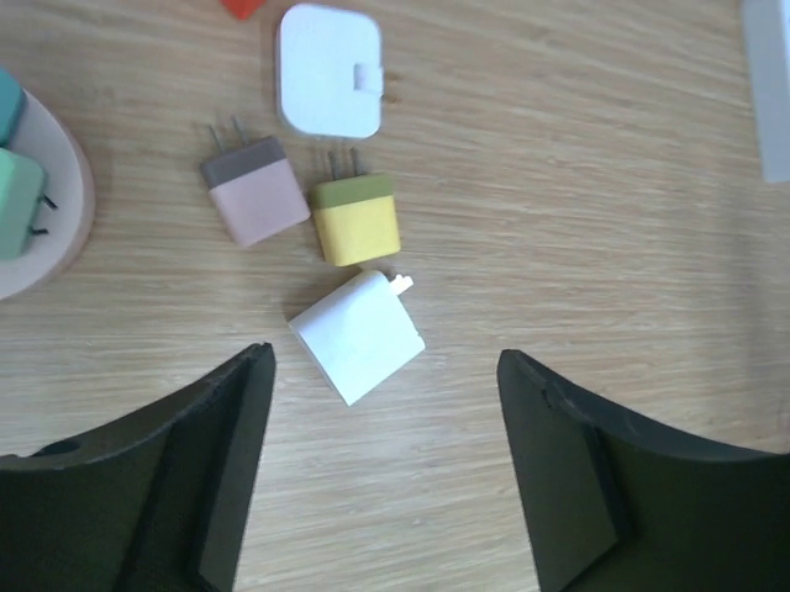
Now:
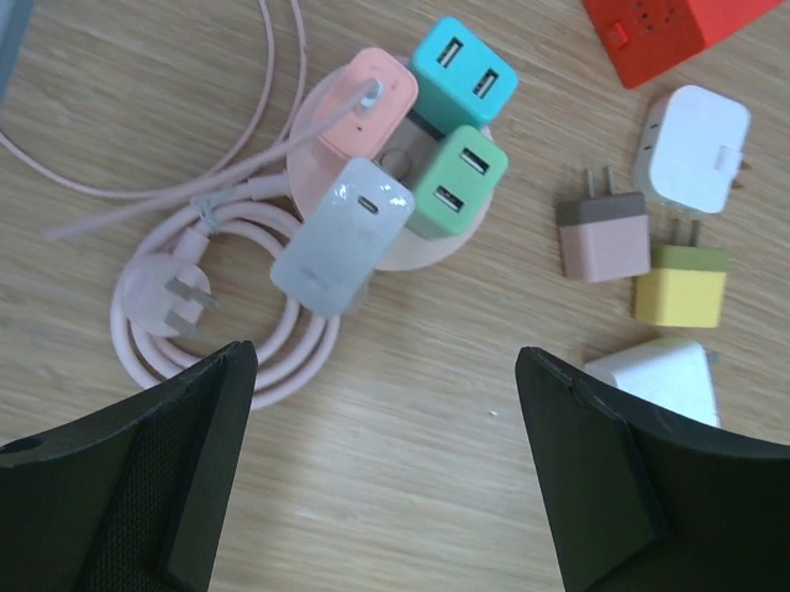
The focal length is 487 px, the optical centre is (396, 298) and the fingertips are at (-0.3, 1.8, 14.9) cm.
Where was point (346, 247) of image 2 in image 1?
out of view
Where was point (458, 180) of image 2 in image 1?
out of view
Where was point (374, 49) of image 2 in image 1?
out of view
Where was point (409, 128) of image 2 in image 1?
out of view
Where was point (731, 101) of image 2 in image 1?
[351, 14]
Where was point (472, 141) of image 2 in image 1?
out of view
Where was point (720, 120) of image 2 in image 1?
[344, 36]
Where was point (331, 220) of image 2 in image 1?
out of view
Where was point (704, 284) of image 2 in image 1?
[372, 213]
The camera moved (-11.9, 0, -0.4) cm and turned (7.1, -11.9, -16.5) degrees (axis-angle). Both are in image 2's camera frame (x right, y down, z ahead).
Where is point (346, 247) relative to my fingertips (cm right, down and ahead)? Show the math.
Same point in image 1: out of view, so can't triangulate
Depth ≈ 16.9 cm
Right of the camera = (x - centre x) · depth / focal length = (346 - 396) · 16.9 / 487 = -1.7 cm
Down from the camera = (y - centre y) · depth / focal length = (247 - 298) · 16.9 / 487 = -1.8 cm
From the fingertips = (right, down, depth) - fingertips = (-1.7, -1.8, 16.9) - (-0.3, 1.8, 14.9) = (-1.4, -3.6, 2.0) cm
If I closed now, would that point be between the fingertips? no
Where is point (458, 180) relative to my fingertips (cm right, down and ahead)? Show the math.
Same point in image 1: out of view, so can't triangulate
Depth ≈ 18.6 cm
Right of the camera = (x - centre x) · depth / focal length = (458 - 396) · 18.6 / 487 = 2.4 cm
Down from the camera = (y - centre y) · depth / focal length = (180 - 298) · 18.6 / 487 = -4.5 cm
From the fingertips = (right, down, depth) - fingertips = (2.4, -4.5, 18.6) - (-0.3, 1.8, 14.9) = (2.7, -6.3, 3.7) cm
If I closed now, would that point be between the fingertips? no
